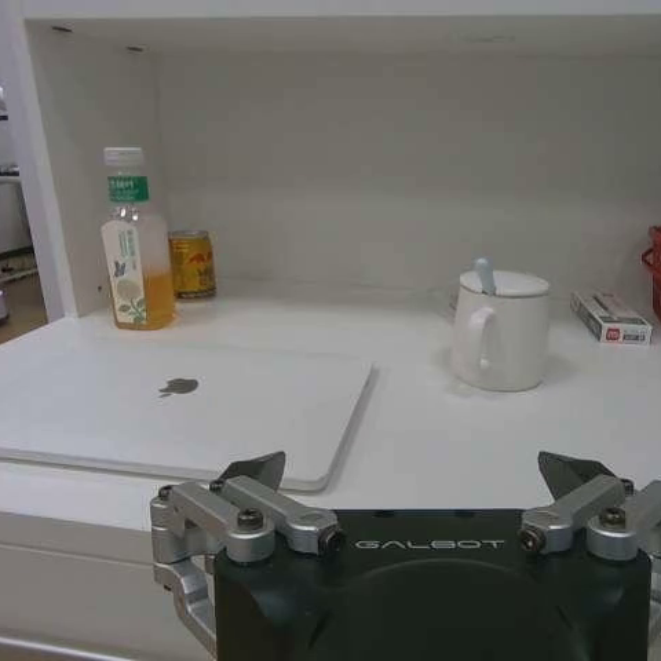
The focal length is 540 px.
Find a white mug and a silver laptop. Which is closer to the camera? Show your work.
White mug: at (499, 331), depth ≈ 48.0 cm
Silver laptop: at (163, 408), depth ≈ 43.0 cm
Depths: 43.0 < 48.0
Closer to the camera: silver laptop
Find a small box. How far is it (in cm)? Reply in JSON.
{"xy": [609, 318], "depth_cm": 64.0}
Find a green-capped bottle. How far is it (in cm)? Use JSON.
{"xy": [135, 241], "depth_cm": 58.9}
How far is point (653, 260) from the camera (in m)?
0.707
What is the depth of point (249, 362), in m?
0.516
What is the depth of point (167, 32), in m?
0.599
